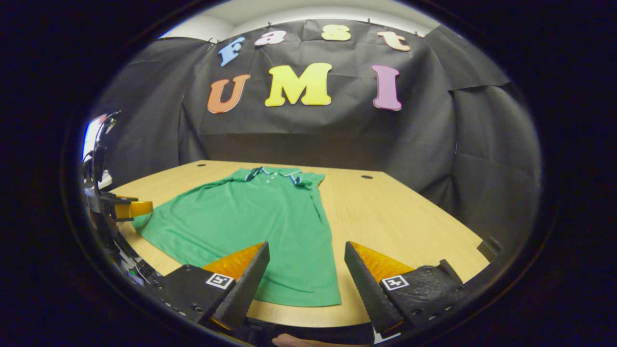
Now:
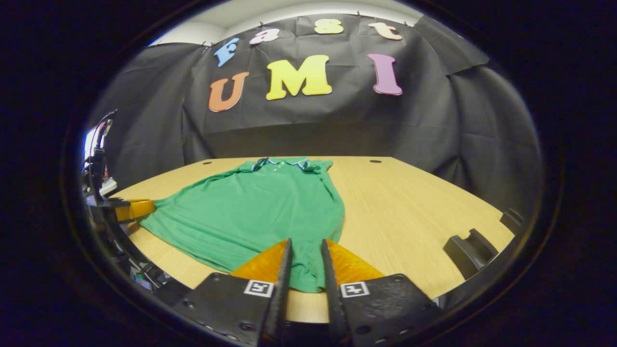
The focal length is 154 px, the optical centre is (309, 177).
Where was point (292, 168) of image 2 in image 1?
[284, 181]
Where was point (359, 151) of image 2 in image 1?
[351, 164]
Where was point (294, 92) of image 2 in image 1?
[293, 101]
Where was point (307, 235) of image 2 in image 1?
[294, 257]
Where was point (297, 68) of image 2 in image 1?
[298, 75]
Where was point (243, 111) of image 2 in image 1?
[241, 115]
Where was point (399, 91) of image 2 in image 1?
[398, 107]
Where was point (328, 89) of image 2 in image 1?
[328, 100]
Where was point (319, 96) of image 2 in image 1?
[318, 107]
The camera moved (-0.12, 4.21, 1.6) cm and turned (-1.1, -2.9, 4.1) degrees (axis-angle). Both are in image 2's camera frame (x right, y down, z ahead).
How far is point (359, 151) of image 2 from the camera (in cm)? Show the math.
In image 1: (351, 164)
Lens distortion: small
With the camera's turn undone = (351, 164) rotated by (1.1, 2.9, -4.1) degrees = (358, 157)
Parallax in y = 157 - 151 = 6 px, too small to triangulate
Depth by eye ~ 75.8 cm
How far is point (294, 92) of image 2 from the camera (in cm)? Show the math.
In image 1: (293, 101)
Lens distortion: too large to triangulate
Depth by eye ~ 68.3 cm
